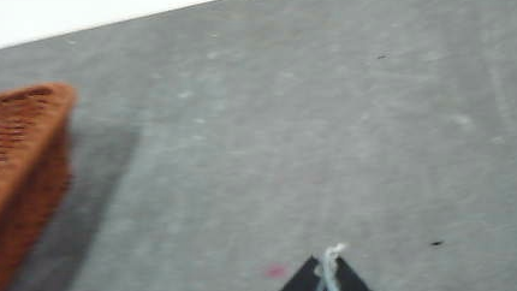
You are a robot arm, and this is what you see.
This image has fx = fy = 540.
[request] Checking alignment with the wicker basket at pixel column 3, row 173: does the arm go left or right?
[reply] Left.
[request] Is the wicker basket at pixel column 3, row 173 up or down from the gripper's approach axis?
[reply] Down.
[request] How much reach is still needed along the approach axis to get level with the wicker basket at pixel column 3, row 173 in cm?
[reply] About 17.0cm.
